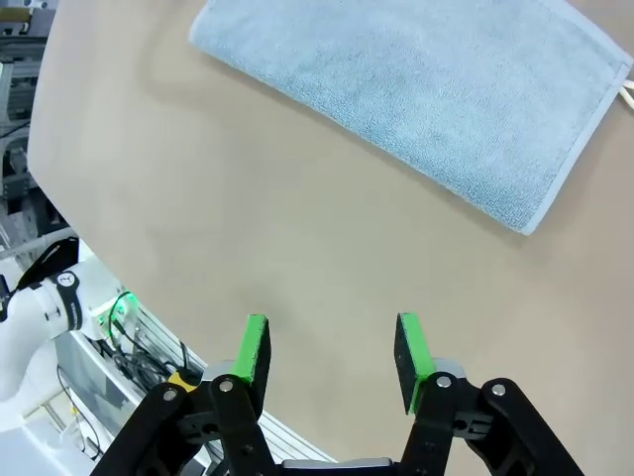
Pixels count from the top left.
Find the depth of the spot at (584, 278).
Close to 0.224 metres.
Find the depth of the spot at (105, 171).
Close to 0.418 metres.
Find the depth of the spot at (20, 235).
Close to 1.742 metres.
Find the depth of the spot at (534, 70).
Close to 0.203 metres.
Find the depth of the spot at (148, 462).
Close to 0.074 metres.
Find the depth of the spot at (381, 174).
Close to 0.275 metres.
